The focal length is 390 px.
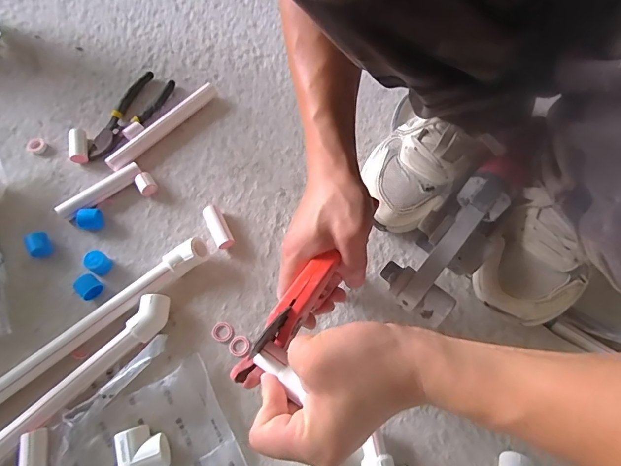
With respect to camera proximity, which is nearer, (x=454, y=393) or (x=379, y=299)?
(x=454, y=393)

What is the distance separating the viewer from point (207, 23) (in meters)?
0.641

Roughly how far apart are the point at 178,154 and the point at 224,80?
146 millimetres

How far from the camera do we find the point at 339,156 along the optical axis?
13.74 inches

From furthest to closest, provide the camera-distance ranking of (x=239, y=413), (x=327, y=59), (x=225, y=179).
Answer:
(x=225, y=179), (x=239, y=413), (x=327, y=59)

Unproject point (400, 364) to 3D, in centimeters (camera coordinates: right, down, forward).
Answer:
(5.5, 8.1, 24.2)

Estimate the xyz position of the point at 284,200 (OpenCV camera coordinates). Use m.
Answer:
(-0.034, -0.041, 0.500)

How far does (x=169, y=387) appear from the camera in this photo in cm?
39.2

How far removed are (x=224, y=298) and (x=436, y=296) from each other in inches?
9.00

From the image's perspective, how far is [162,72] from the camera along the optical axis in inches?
23.00

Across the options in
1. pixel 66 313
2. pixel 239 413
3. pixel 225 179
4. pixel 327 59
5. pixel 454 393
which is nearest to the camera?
pixel 454 393

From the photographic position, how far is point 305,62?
0.357m

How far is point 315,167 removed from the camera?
36.8cm

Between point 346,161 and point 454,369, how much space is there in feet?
0.629

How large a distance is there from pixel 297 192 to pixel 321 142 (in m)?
0.156

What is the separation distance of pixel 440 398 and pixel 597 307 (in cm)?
34.3

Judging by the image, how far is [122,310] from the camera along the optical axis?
1.355 feet

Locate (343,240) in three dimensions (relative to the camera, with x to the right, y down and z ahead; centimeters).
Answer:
(2.7, 0.6, 32.7)

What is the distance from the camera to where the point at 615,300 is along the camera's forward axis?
46.2 centimetres

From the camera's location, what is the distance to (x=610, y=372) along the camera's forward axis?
22.4 centimetres

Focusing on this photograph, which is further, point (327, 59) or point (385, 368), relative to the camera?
point (327, 59)

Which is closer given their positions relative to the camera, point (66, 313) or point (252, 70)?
point (66, 313)

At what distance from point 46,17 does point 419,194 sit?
0.648 meters
